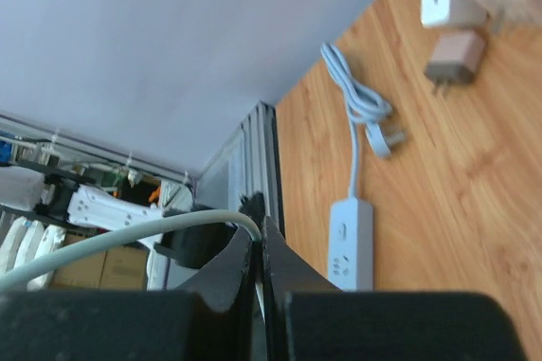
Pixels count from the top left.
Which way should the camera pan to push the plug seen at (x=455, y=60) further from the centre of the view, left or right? Left.
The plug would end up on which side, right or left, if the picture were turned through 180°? Left.
